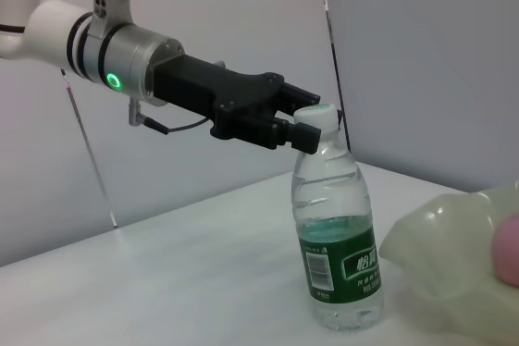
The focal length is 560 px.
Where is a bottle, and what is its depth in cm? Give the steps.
Position in the image: (328, 187)
Endpoints: (317, 106), (349, 330)
Span in the image = sqrt((349 - 317)^2 + (330 - 106)^2) = 226 px
True span: about 17.9 cm
Distance = focal length * true span / span in the image = 560 * 17.9 / 226 = 44.4 cm
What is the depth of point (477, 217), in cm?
50.8
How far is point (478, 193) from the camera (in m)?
0.52
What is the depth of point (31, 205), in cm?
81.5
